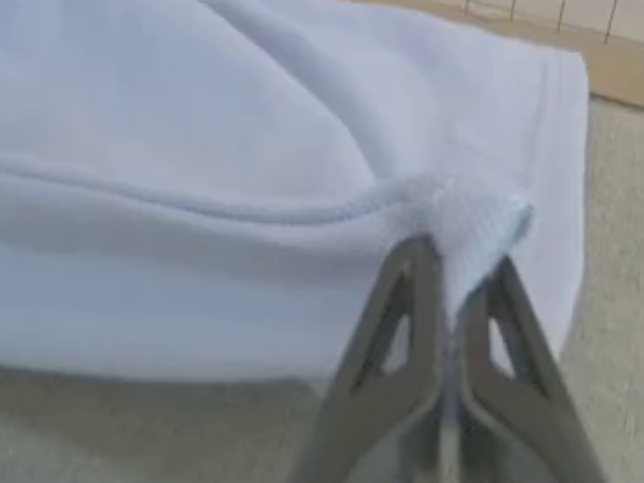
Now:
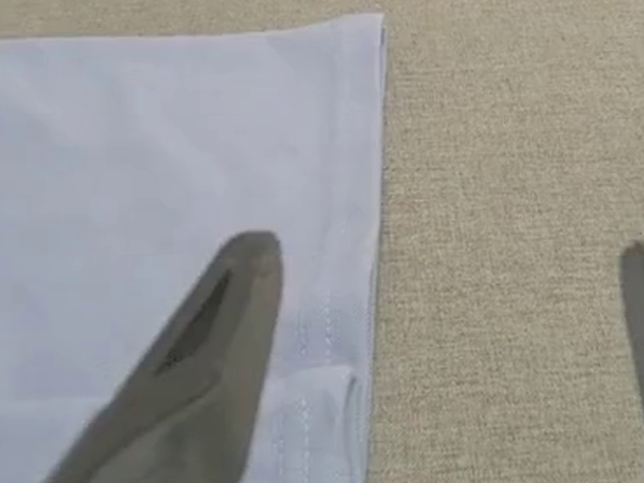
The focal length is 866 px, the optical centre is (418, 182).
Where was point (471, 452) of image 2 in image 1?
out of view
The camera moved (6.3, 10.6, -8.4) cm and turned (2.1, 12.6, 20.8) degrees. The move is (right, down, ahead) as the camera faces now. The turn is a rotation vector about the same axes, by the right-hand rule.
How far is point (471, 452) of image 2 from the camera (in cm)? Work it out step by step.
In image 1: out of view, so can't triangulate
Estimated depth: about 21.5 cm
